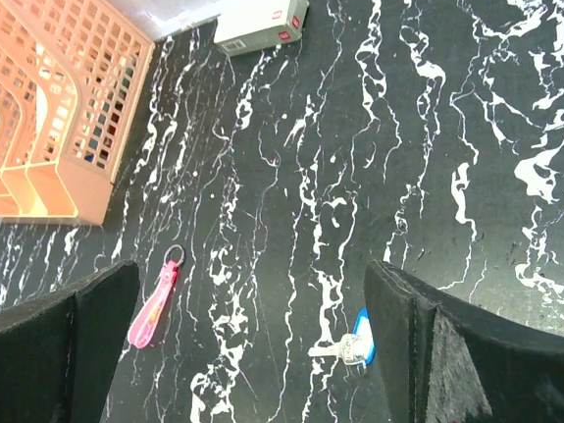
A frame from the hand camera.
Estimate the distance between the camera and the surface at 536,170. About 0.298 m from the camera.
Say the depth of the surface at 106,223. The camera is 0.555 m from the surface at 106,223.
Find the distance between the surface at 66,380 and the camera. It's about 0.091 m away.
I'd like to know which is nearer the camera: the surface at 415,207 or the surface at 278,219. The surface at 415,207 sits closer.
